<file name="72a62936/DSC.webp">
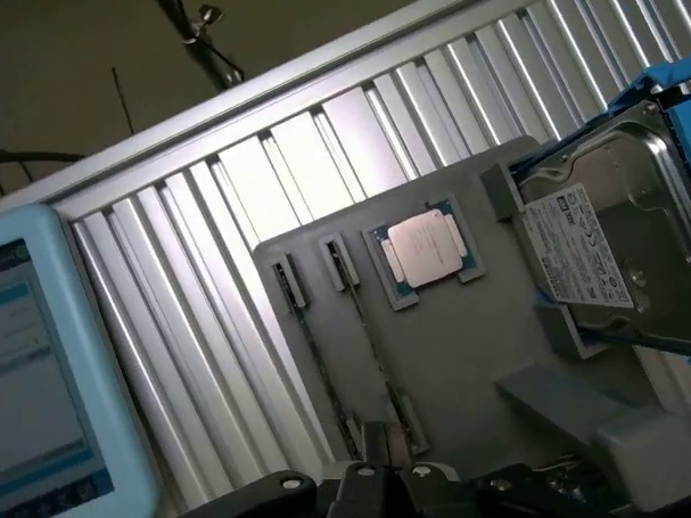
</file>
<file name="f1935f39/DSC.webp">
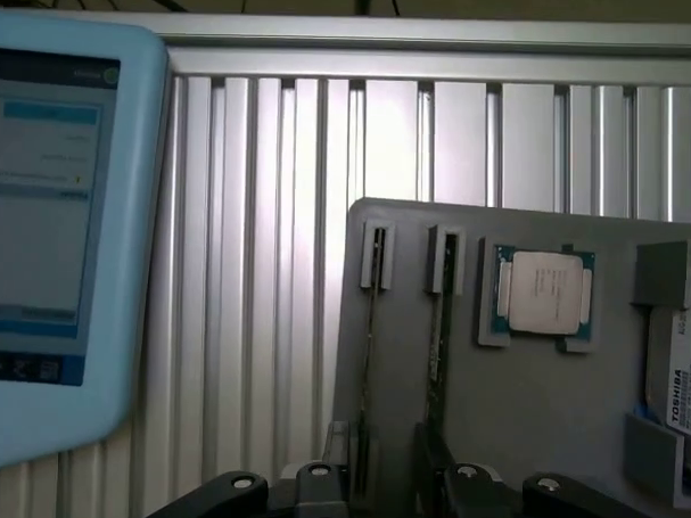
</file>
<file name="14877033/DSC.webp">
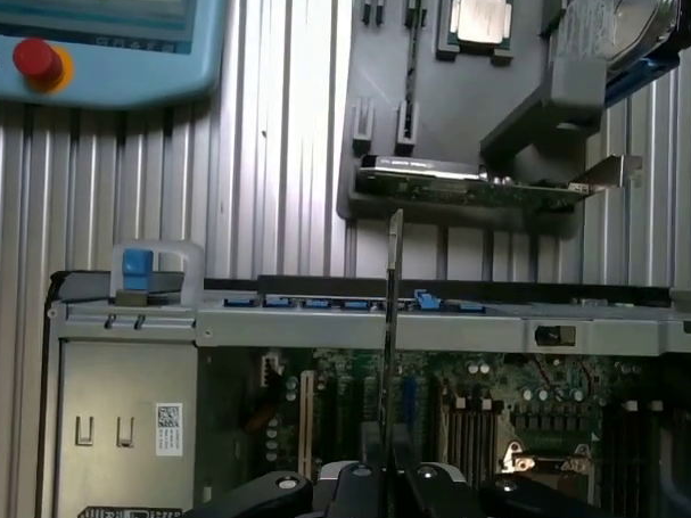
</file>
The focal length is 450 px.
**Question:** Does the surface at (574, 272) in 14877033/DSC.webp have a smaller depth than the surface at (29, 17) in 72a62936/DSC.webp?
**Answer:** yep

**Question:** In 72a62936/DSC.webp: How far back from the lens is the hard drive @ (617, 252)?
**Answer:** ~19.5 centimetres

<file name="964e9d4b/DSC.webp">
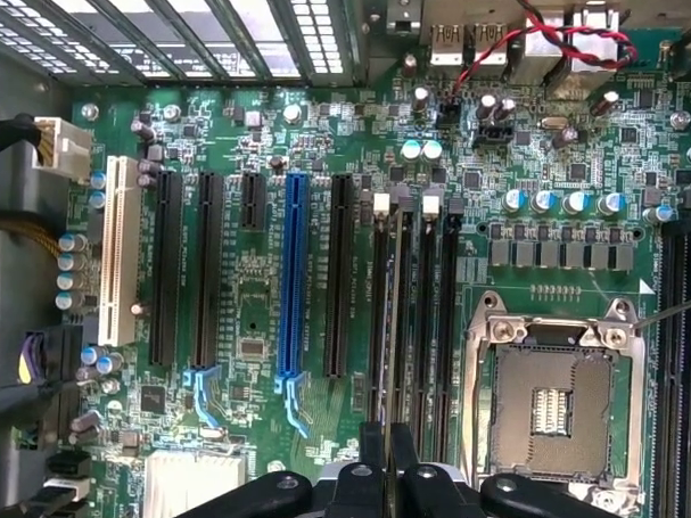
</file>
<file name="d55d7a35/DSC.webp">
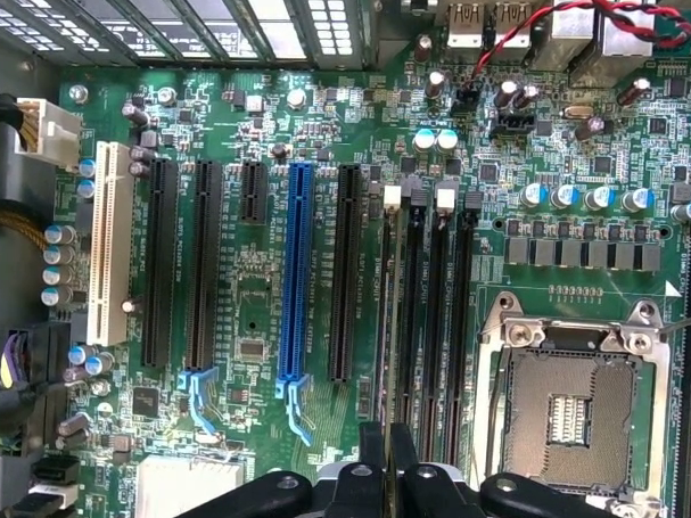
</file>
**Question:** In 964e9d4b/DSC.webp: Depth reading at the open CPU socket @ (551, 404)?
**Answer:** ~19.5 centimetres

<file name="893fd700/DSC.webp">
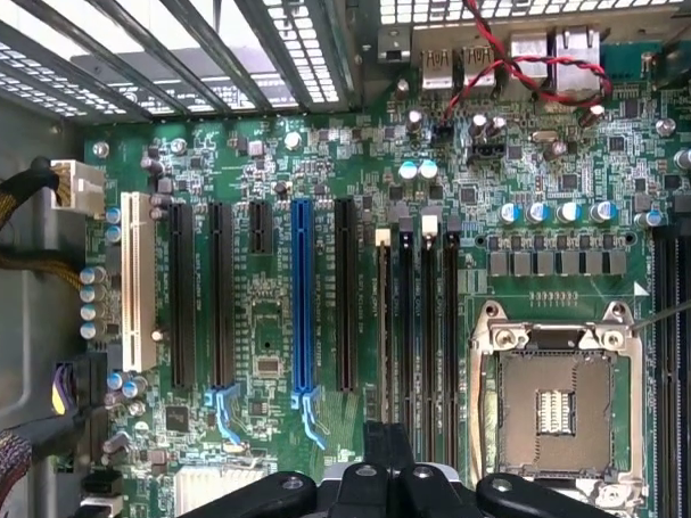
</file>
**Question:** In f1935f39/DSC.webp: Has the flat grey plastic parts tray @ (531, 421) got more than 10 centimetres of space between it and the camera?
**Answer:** yep

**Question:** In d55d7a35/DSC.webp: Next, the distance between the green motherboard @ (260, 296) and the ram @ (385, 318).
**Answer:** ~5.6 centimetres

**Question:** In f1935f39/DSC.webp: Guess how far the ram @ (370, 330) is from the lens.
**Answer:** ~24.4 centimetres

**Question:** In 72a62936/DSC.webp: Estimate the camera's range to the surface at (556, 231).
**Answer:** ~23.9 centimetres

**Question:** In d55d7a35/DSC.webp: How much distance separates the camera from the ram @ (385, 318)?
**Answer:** ~19.1 centimetres

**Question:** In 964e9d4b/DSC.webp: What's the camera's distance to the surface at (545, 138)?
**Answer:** ~20.0 centimetres

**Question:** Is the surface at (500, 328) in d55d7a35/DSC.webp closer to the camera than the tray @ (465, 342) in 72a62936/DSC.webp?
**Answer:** yep

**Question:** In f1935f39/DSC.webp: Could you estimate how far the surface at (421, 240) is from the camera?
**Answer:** ~24.8 centimetres

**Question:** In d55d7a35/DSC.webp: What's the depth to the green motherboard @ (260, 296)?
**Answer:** ~19.8 centimetres

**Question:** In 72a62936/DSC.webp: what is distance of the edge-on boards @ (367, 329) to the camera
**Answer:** ~29.4 centimetres

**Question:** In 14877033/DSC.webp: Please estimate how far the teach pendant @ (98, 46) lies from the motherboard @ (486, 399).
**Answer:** ~41.3 centimetres

